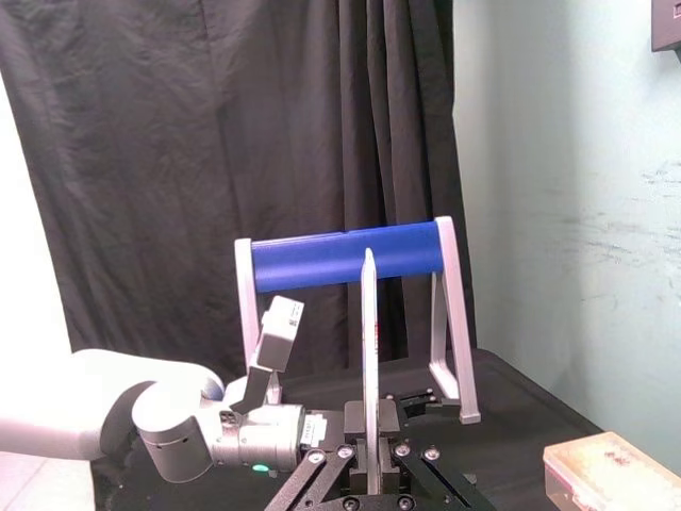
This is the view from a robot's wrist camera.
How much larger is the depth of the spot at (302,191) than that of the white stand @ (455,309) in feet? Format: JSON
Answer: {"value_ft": 2.1}
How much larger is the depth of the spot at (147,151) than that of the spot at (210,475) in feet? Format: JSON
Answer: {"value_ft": 2.3}
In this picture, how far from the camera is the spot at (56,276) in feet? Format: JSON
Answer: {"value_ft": 4.2}
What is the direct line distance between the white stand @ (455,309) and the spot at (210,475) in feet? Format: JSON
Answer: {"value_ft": 1.3}
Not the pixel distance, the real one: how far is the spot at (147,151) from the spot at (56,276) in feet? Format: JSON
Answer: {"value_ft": 1.6}
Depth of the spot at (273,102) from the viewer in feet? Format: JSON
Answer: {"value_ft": 3.9}
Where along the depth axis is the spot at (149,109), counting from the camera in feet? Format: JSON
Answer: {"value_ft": 4.0}
